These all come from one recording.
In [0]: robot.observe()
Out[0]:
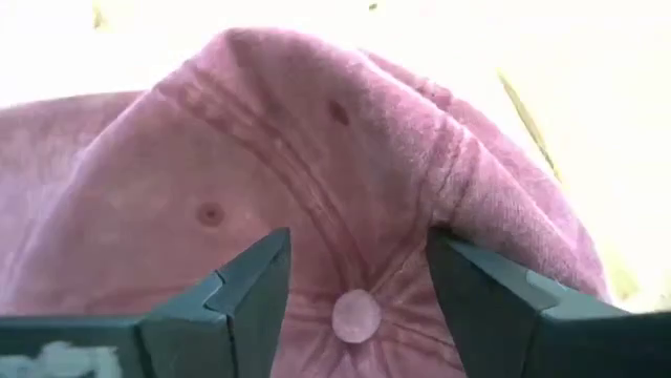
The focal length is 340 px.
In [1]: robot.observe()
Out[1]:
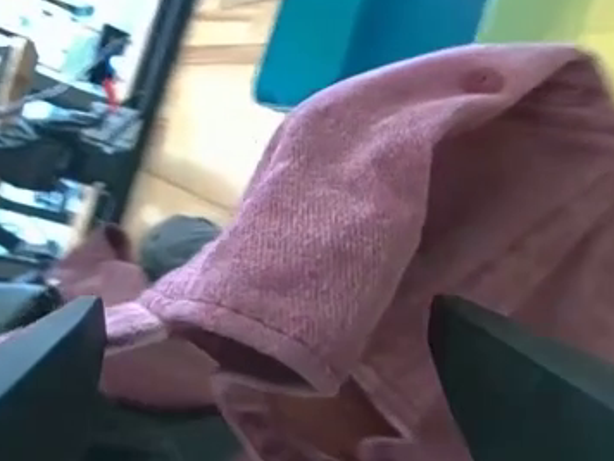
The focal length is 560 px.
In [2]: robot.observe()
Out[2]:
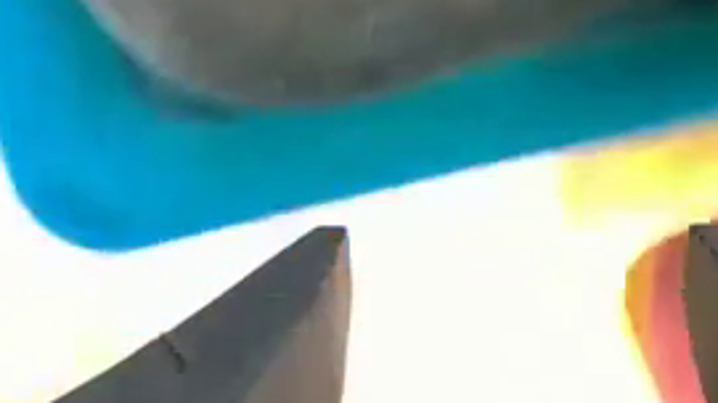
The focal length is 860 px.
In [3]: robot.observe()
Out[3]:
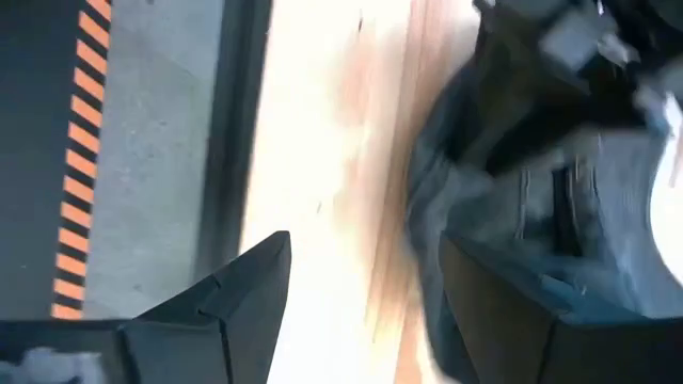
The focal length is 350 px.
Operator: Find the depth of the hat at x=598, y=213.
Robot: 0.212 m.
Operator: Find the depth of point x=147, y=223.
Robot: That's 0.147 m.
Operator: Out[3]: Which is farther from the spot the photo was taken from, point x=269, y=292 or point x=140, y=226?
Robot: Point x=140, y=226.
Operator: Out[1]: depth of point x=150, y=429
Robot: I'd say 0.220 m.
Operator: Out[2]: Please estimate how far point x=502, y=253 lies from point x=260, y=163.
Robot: Looks like 0.075 m.
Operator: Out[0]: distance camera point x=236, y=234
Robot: Roughly 0.129 m from the viewpoint.
